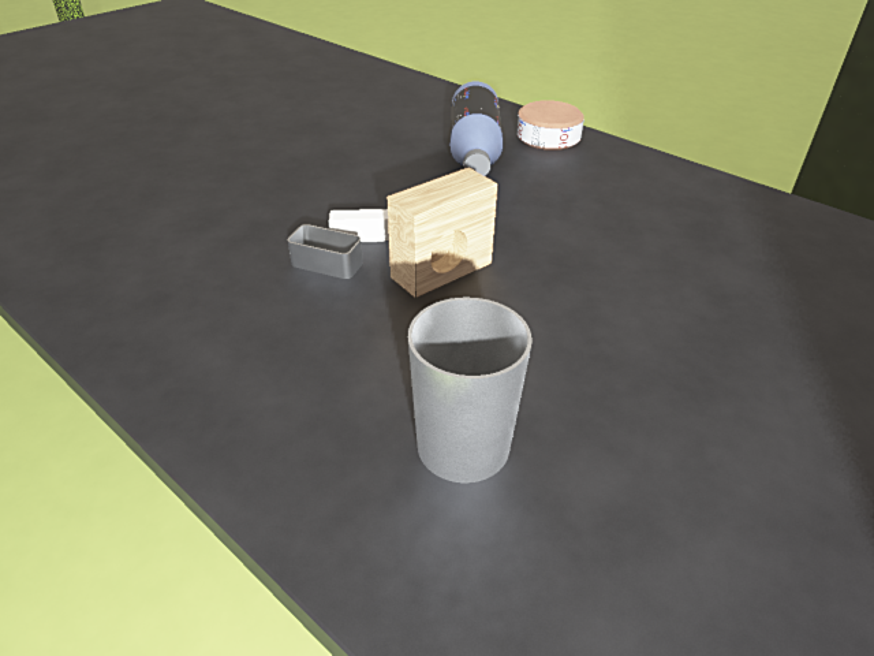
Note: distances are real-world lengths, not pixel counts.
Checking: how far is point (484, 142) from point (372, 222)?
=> about 18 centimetres
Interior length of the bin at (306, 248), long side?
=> about 6 centimetres
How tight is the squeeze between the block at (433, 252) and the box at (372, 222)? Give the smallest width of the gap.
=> about 5 centimetres
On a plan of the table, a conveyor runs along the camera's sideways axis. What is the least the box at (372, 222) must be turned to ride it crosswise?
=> about 85 degrees
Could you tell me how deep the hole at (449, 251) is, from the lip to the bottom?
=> about 2 centimetres
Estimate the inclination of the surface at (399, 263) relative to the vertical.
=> about 0 degrees
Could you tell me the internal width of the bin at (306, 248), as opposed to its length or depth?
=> about 3 centimetres
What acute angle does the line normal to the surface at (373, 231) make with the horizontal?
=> about 0 degrees
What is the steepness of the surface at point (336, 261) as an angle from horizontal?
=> about 90 degrees
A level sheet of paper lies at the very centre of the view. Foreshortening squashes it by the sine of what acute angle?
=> about 40 degrees
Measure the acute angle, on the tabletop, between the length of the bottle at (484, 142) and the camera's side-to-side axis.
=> about 88 degrees
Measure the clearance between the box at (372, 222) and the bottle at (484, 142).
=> about 11 centimetres
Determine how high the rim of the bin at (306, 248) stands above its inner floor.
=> about 3 centimetres
